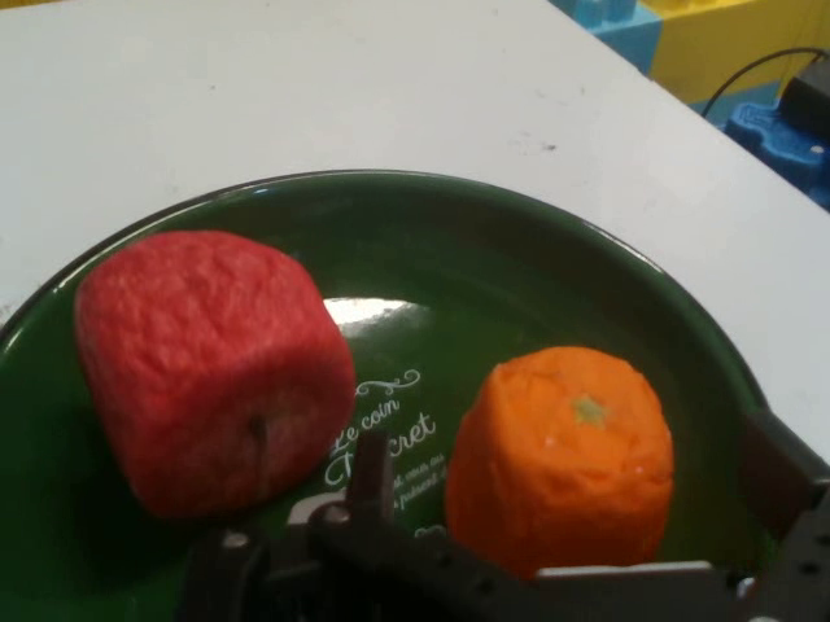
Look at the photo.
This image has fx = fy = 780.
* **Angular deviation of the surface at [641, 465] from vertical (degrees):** 67 deg
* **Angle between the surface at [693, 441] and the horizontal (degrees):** 48 deg
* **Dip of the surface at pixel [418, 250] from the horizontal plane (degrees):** 45 deg
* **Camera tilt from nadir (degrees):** 45 deg
